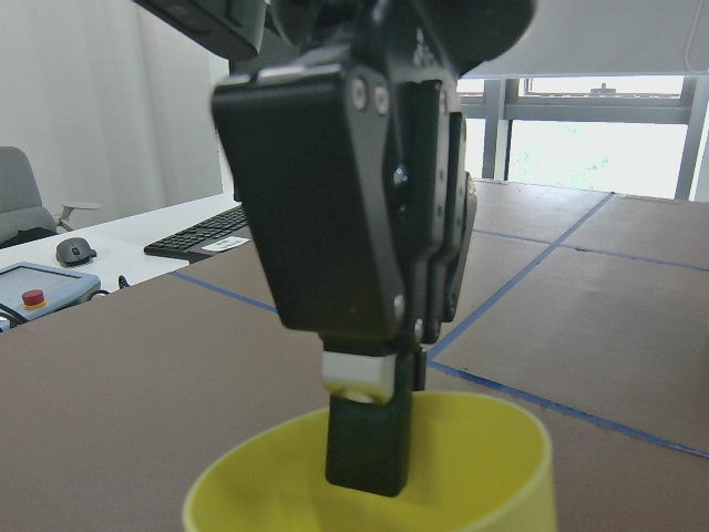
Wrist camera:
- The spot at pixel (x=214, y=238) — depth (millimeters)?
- 1068 millimeters
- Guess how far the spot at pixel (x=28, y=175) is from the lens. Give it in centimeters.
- 184.0 centimeters
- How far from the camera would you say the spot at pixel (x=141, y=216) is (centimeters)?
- 130.1 centimeters
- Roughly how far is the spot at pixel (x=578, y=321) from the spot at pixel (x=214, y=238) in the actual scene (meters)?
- 0.751 meters
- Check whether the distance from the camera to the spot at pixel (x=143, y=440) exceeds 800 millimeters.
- nope
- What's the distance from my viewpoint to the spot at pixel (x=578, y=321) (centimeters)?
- 54.9 centimeters
